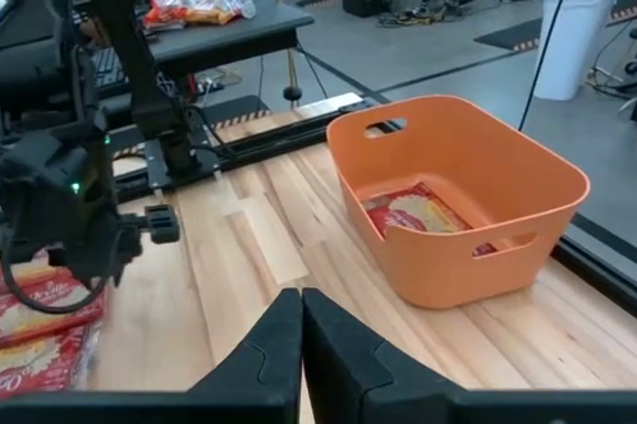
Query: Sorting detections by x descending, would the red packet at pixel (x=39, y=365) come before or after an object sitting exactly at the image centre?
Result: After.
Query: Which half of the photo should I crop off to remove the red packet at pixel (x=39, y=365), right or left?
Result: Left.
